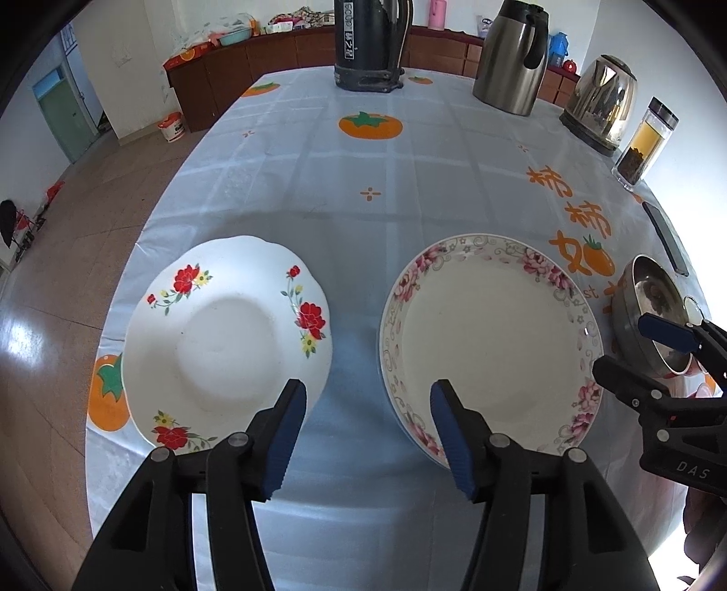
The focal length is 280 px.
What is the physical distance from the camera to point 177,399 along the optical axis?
171mm

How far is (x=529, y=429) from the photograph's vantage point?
164 mm

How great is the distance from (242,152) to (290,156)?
8.1 cm

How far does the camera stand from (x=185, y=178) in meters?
0.293

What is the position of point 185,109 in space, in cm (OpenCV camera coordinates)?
(-167.7, -188.9, 164.7)

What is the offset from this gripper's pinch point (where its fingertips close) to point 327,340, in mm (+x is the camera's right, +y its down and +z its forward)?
(-24, -18, 40)

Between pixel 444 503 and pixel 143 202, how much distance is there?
2.412 metres

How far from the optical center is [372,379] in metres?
0.189

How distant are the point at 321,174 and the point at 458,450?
0.292 meters

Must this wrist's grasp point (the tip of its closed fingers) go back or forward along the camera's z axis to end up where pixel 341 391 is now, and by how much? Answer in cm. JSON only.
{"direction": "forward", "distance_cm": 5.5}

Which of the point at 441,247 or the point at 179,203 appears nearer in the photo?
the point at 441,247

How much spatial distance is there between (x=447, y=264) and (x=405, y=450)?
0.137 metres

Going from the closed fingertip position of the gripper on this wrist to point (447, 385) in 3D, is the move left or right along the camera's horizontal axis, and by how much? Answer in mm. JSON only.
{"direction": "right", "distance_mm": 34}

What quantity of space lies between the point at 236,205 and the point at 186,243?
0.067 m

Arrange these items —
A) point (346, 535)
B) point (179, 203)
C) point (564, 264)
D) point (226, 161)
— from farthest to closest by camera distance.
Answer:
point (226, 161), point (179, 203), point (564, 264), point (346, 535)

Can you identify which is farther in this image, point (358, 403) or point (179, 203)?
point (179, 203)

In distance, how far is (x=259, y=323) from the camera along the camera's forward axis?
8.01 inches

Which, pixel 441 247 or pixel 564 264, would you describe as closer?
pixel 441 247

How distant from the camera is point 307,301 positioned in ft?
0.610

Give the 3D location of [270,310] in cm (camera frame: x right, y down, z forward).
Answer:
(-7.4, -0.2, 20.5)

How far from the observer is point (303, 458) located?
166mm

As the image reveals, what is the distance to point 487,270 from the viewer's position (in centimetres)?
21.0

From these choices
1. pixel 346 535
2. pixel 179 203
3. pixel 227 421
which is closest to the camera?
pixel 346 535

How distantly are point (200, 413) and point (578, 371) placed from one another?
291 mm

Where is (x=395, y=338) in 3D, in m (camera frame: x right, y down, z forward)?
(0.019, 0.016, 0.176)

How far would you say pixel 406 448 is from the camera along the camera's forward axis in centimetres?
16.9

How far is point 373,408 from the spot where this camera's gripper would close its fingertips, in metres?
0.058
